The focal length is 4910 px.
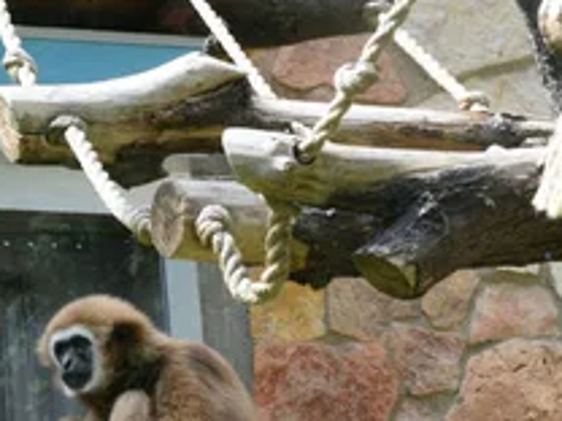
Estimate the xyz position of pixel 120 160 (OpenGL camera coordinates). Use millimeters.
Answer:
(-348, 108, -10639)

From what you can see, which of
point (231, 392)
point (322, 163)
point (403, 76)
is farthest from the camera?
point (403, 76)

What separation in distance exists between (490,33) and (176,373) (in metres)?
3.33

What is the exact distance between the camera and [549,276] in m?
17.0

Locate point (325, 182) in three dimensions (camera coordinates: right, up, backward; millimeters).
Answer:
(85, 54, -9371)

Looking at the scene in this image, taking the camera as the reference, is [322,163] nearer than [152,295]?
Yes

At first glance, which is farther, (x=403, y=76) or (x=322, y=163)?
(x=403, y=76)

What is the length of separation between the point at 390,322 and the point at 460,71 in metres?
1.24

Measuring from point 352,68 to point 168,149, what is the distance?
1711 mm

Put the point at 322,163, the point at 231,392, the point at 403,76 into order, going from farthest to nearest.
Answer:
1. the point at 403,76
2. the point at 231,392
3. the point at 322,163

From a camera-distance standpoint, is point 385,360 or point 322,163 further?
point 385,360

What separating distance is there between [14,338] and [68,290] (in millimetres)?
323

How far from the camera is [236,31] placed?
13.2 meters

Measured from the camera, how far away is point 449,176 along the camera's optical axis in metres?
9.53

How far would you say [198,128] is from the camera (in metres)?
10.4

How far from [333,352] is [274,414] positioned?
391mm

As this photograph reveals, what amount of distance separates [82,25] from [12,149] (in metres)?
5.63

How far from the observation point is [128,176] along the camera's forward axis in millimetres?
10951

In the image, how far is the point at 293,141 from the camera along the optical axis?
9.25m

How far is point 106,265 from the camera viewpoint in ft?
53.8

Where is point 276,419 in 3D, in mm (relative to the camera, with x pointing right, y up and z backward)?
(-13, -682, -15985)

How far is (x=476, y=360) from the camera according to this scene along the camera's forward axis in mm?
16575

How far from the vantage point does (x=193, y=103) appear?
34.1ft
